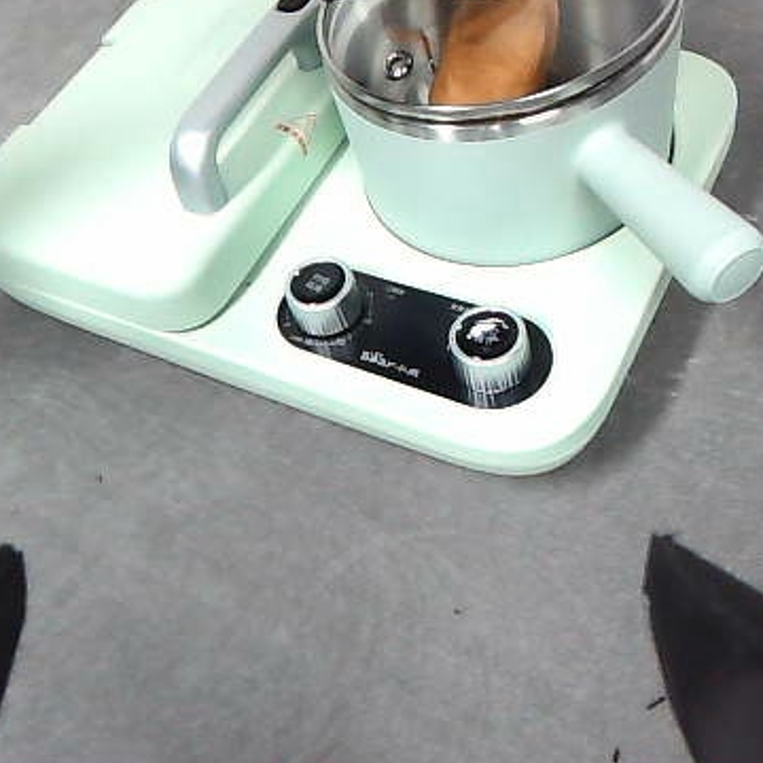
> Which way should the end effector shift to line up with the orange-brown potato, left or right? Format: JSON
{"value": "right"}
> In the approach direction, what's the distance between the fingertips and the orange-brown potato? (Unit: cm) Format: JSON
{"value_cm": 32.3}
